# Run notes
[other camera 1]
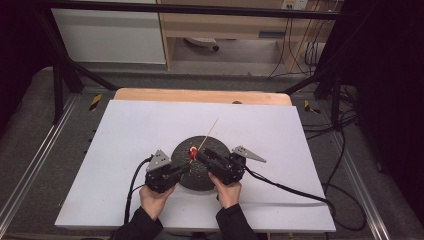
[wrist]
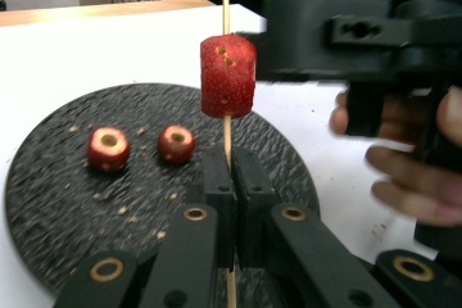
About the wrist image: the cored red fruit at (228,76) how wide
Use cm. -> 1.7
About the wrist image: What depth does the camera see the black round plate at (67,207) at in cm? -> 16.7
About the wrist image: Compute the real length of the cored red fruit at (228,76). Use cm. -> 2.5
